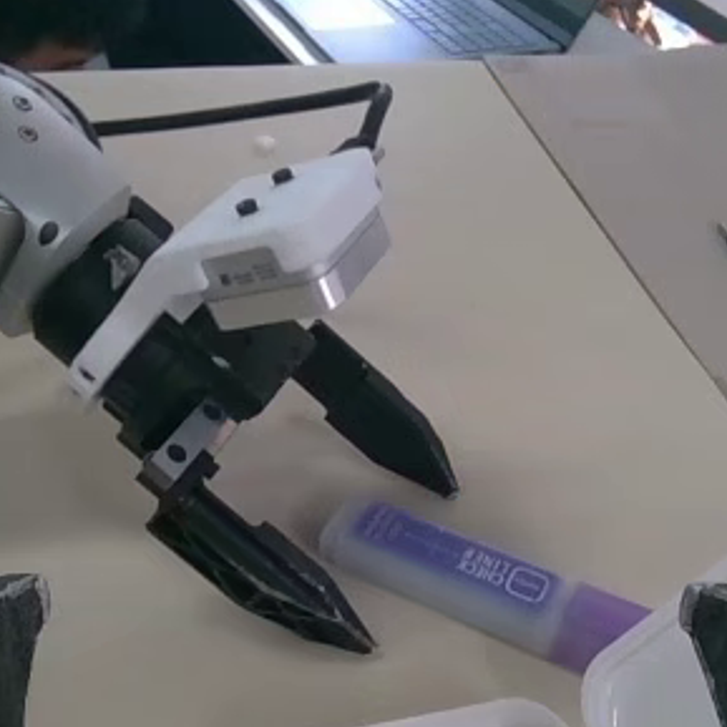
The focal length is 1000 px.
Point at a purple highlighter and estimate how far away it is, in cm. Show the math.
Pixel: (491, 589)
Edges: (463, 623), (495, 549)
Span in pixels = √((495 − 463)² + (623 − 549)²) = 81 px
Actual span ≈ 2.5 cm
Distance from the camera = focal length × actual span ÷ span in pixels = 1000 × 2.5 ÷ 81 = 30.9 cm
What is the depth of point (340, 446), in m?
0.357
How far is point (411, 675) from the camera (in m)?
0.289
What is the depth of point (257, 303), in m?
0.255
